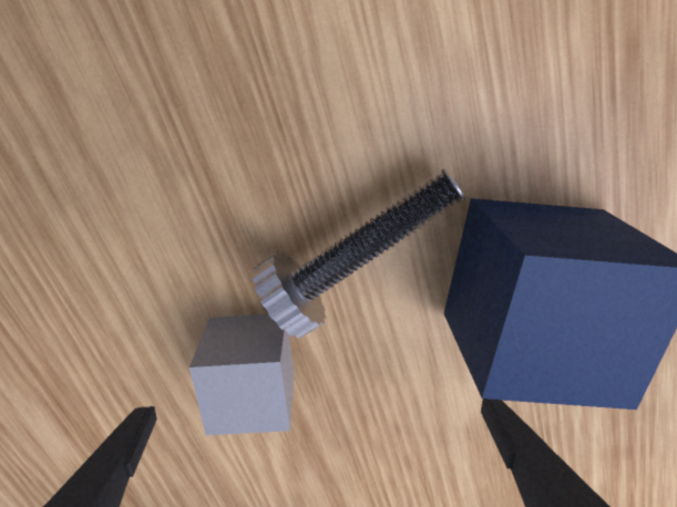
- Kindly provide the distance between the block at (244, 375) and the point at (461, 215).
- Approximately 4.8 inches.
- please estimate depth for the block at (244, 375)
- Approximately 7.9 inches.
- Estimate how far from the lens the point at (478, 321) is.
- Approximately 7.5 inches.
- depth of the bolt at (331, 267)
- Approximately 7.7 inches.
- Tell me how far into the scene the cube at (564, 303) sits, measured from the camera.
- Approximately 6.5 inches.
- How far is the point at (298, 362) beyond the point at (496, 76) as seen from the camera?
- Approximately 2.2 inches.
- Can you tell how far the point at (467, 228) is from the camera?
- Approximately 8.4 inches.
